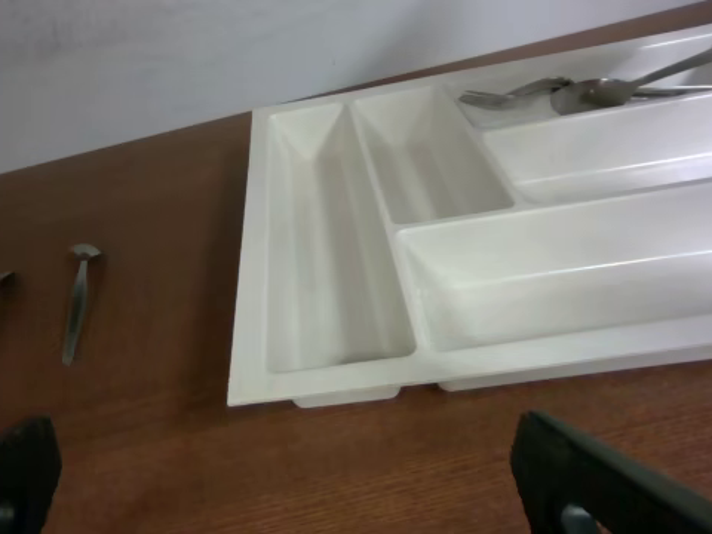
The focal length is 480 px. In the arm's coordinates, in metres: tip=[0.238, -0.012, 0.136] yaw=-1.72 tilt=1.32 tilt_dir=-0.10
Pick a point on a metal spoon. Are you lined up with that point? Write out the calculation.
Metal spoon: pixel (85, 251)
Spot straight below the gripper: below the image
Gap right in the image ≈ -0.203 m
Gap up in the image ≈ 0.270 m
Image right, in the arm's axes = (cos(yaw), sin(yaw)) = (cos(-1.72), sin(-1.72)) = (-0.149, -0.989)
Image up, in the arm's axes = (-sin(yaw), cos(yaw)) = (0.989, -0.149)
Move = gap right × image right + gap up × image up = -0.203 × (-0.149, -0.989) + 0.270 × (0.989, -0.149) = (0.297, 0.161) m
New position = tip + move = (0.238, -0.012) + (0.297, 0.161) = (0.535, 0.149) m
Length of the move = √(0.297² + 0.161²) = 0.338 m
Lined up (within 0.02 m)? 0.338 ≥ 0.02, so no
